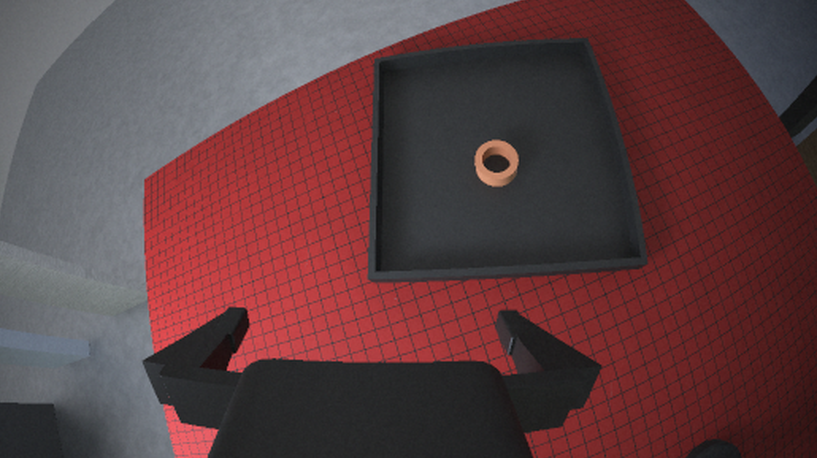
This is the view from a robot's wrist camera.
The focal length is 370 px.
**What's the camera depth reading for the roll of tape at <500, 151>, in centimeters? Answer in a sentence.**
The distance from the camera to the roll of tape at <500, 151> is 38.3 cm.

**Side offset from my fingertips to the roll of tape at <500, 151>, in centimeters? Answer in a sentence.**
The lateral shift required before the jaws line up with the roll of tape at <500, 151> is 13.9 cm right.

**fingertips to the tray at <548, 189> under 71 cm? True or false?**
true

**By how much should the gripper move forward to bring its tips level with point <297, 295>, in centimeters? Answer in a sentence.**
Depth-wise, along the approach, point <297, 295> lies in front of the fingers by 24.8 cm.

